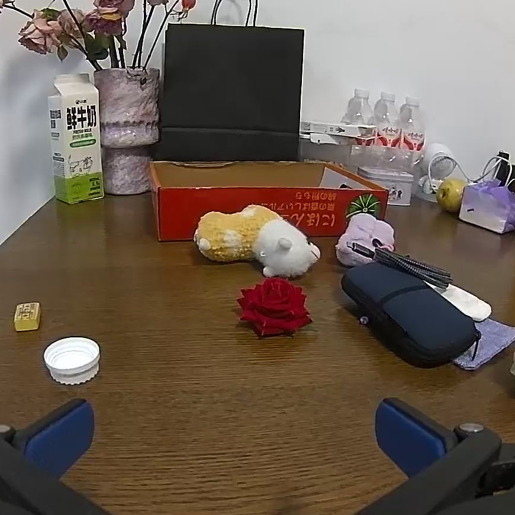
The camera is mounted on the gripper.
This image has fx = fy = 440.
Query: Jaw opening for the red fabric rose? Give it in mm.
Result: 58 millimeters
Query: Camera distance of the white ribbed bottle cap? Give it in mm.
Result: 292 millimeters
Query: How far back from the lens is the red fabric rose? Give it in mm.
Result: 357 millimeters
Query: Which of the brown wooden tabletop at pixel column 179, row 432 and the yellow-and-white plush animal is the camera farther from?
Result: The yellow-and-white plush animal
